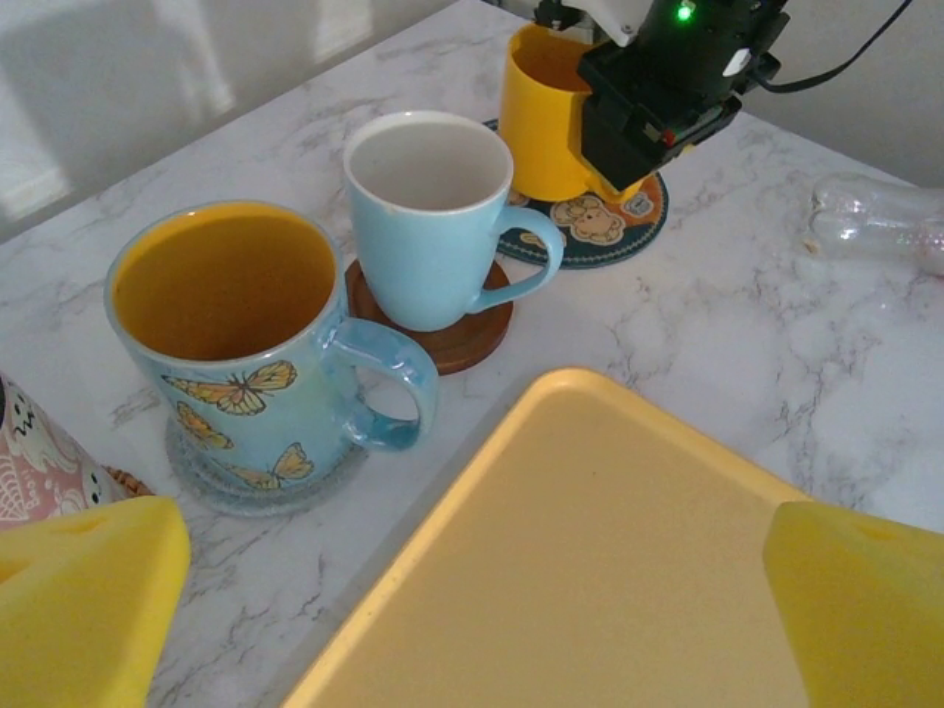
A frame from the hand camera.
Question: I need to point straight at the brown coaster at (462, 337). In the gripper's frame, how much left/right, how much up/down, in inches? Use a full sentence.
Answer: The alignment correction needed for the brown coaster at (462, 337) in the end effector's frame is 0.4 inches left and 3.6 inches down.

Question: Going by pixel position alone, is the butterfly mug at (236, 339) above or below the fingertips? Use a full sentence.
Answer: The butterfly mug at (236, 339) appears above the fingertips in the picture.

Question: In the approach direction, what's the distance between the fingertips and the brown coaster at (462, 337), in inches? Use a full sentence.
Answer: The forward distance from the fingertips along the gripper's pointing direction to the brown coaster at (462, 337) is 9.5 inches.

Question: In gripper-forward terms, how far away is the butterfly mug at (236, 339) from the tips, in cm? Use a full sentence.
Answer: Only counting the approach direction, the butterfly mug at (236, 339) is forward of the fingertip plane by 18.3 centimetres.

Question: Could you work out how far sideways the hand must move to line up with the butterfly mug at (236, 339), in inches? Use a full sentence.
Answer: The side-to-side move that centers the gripper on the butterfly mug at (236, 339) is 4.8 inches left.

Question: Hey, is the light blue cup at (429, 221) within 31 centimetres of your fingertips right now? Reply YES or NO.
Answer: YES

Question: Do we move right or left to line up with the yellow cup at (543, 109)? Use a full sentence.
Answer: Horizontally, the yellow cup at (543, 109) is offset from the gripper to the right.

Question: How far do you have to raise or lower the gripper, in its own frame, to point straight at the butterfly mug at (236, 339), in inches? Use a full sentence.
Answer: In gripper coordinates, the vertical correction needed to align with the butterfly mug at (236, 339) is 2.5 inches down.

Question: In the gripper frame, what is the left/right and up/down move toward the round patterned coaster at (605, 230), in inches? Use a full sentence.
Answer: Aligning the claw with the round patterned coaster at (605, 230) in the gripper's frame takes 3.6 inches right and 2.3 inches down.

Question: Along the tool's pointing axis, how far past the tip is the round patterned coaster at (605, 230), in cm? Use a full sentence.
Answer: Counting only the direction the gripper points, the round patterned coaster at (605, 230) is ahead of the jaw tips by 34.7 centimetres.

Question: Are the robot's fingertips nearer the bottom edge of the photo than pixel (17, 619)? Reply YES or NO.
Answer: NO.

